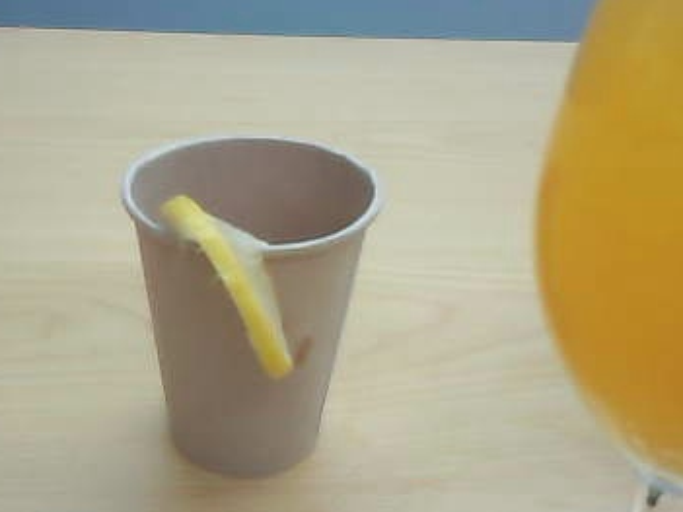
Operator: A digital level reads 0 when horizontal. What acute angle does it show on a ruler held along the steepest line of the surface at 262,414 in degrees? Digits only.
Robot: 81
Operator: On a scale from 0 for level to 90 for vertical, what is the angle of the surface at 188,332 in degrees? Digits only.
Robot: 81
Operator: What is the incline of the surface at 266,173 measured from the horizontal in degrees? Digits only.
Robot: 78
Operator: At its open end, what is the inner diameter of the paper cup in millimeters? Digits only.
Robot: 70
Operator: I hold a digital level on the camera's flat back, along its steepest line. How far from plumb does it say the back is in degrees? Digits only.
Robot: 30
